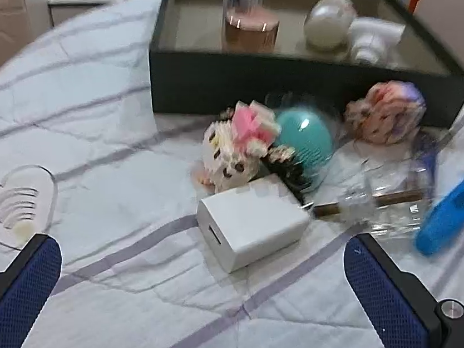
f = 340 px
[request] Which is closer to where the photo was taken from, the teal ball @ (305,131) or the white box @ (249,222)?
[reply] the white box
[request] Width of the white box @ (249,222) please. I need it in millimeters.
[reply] 53 millimeters
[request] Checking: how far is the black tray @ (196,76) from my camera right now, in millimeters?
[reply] 231 millimeters
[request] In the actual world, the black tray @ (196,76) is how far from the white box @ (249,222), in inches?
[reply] 4.2 inches
